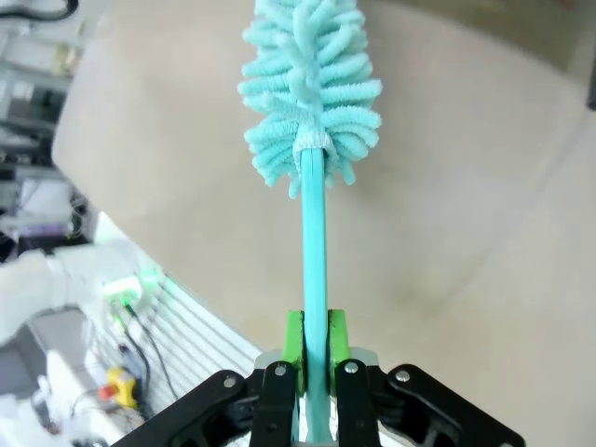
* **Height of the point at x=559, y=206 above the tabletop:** 0 in
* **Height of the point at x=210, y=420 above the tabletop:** 10 in
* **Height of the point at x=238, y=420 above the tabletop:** 9 in
